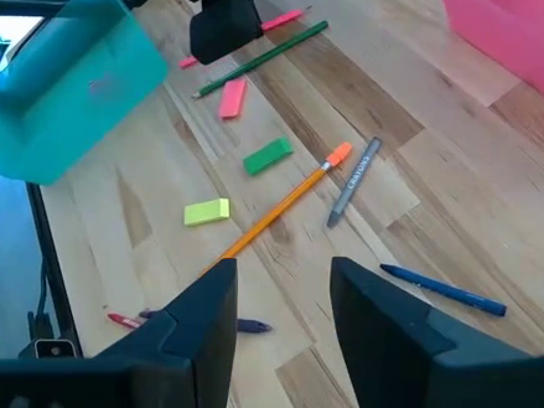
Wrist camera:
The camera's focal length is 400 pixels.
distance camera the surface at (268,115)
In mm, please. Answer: 419 millimeters
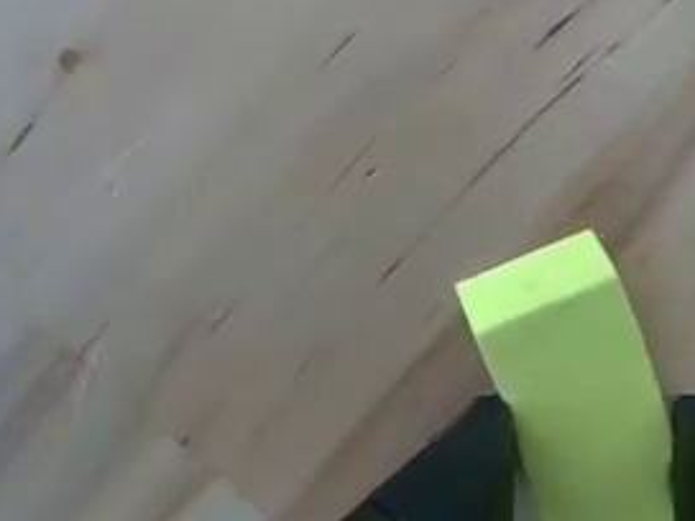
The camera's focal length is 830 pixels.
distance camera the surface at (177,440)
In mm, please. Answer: 104 millimeters
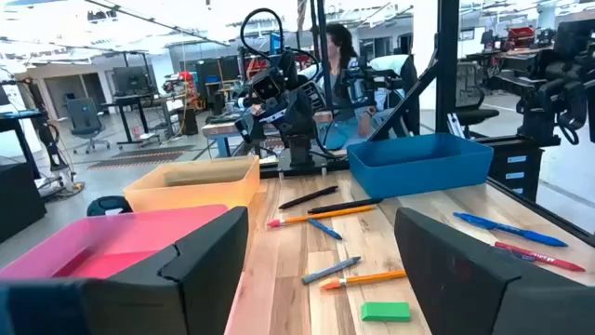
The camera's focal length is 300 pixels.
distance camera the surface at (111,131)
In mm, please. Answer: 4720 millimeters
